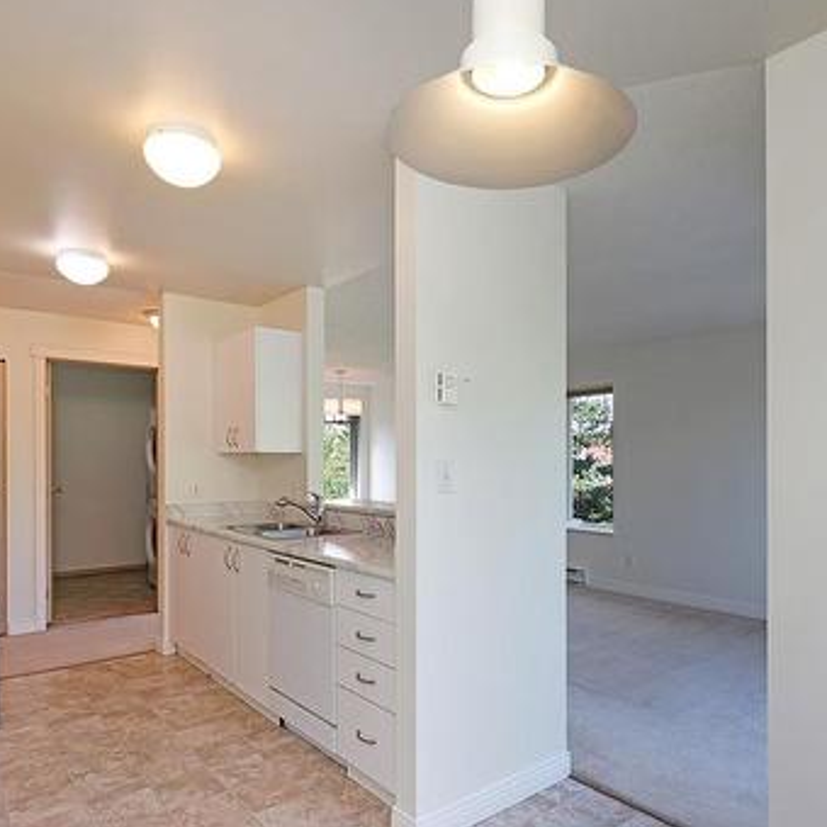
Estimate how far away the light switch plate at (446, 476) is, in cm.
227.0
